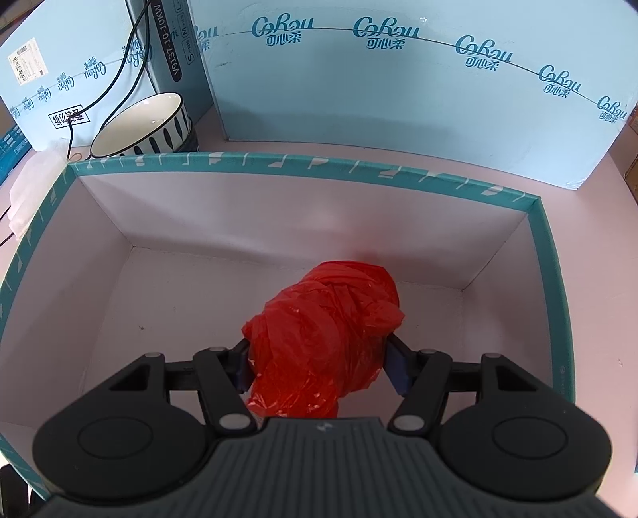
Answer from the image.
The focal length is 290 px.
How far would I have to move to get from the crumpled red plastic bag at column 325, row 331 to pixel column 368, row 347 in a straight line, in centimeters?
2.1
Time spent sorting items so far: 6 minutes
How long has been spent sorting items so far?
6 minutes
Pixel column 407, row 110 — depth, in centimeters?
25.0
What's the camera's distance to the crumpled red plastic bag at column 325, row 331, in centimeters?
11.0
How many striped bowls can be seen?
Just one
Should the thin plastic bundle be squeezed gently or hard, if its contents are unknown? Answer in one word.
Gently
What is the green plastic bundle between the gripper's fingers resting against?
The plastic bundle between the gripper's fingers is red, not green.
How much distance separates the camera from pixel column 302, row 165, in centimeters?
13.6
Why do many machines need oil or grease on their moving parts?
Lubrication reduces friction and wear between parts that rub together.
